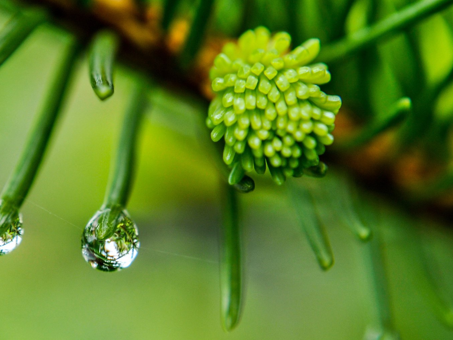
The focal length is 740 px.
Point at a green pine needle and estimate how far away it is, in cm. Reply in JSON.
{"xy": [40, 130], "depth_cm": 5.0}
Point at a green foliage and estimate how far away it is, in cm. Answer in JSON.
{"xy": [271, 105], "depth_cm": 4.7}
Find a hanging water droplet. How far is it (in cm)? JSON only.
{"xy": [110, 240], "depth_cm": 4.9}
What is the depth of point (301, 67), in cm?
4.8
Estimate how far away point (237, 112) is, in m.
0.047
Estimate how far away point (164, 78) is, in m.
0.059
